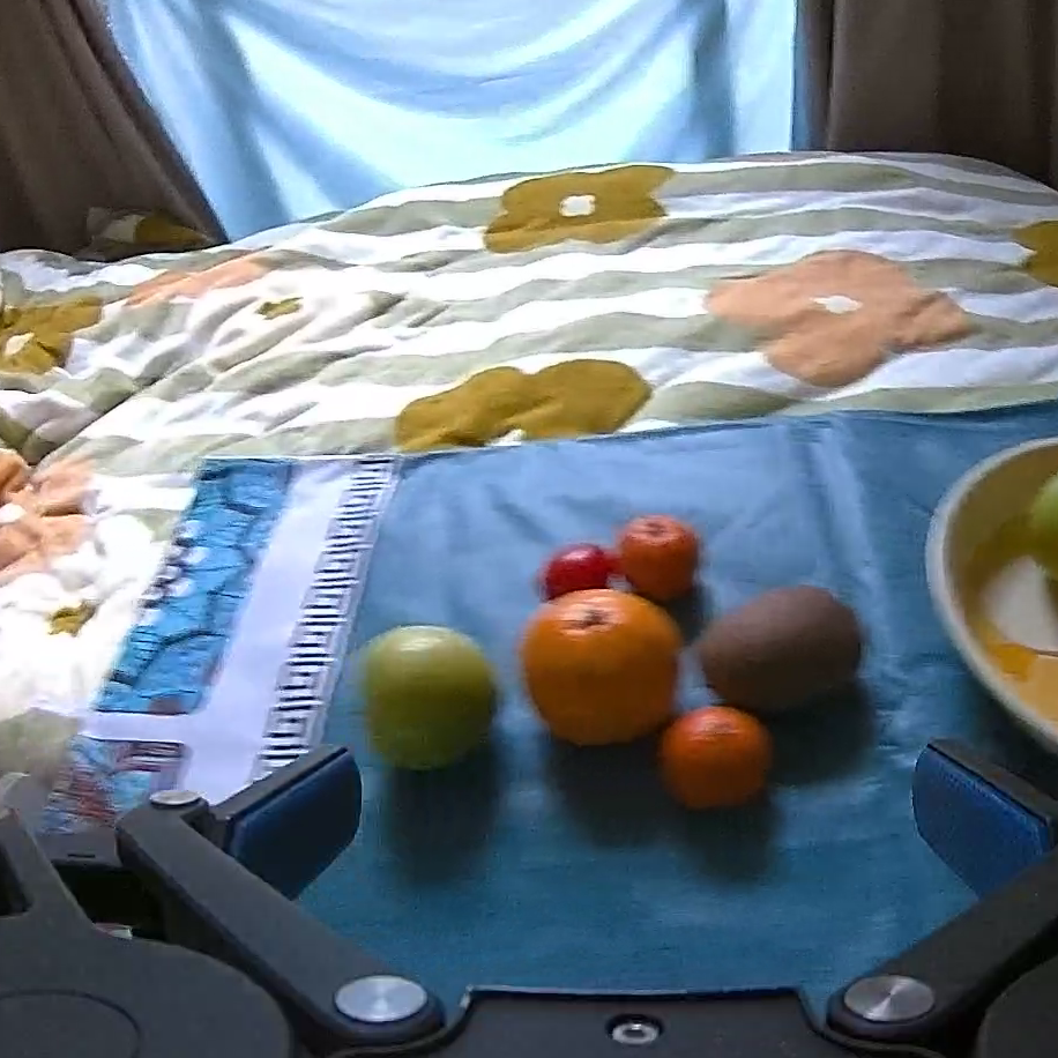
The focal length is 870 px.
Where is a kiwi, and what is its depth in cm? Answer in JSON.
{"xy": [781, 648], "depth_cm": 31.6}
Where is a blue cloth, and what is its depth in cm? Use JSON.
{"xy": [536, 865], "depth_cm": 29.2}
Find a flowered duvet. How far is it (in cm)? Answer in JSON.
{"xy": [652, 299], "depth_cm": 97.1}
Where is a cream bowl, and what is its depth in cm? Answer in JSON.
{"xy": [963, 553], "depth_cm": 35.5}
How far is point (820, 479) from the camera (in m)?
0.429
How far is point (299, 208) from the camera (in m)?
1.568
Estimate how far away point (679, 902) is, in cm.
27.7
